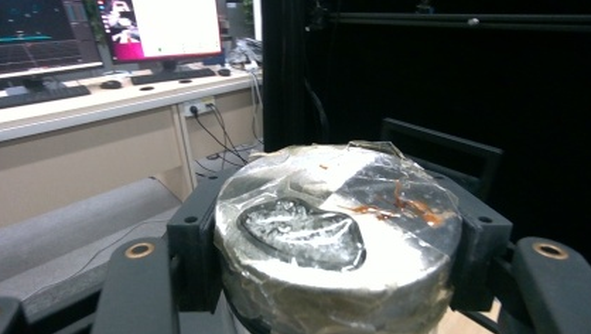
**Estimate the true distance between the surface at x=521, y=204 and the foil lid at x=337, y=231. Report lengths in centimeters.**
119.2cm

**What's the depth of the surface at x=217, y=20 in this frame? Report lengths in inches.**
69.9in

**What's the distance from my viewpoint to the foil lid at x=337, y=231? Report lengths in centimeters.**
7.1cm

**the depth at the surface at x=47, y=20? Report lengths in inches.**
54.0in

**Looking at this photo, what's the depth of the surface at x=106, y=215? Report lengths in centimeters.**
177.2cm

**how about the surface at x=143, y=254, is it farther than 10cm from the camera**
nope

